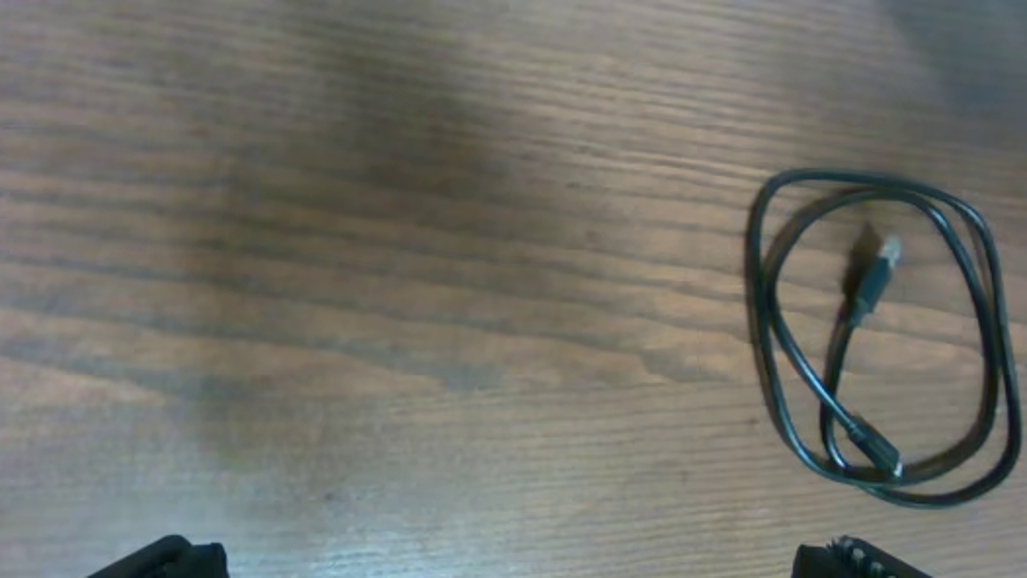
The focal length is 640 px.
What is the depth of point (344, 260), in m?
0.216
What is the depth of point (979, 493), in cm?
28.4
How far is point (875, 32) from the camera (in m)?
0.302
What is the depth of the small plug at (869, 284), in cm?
29.0
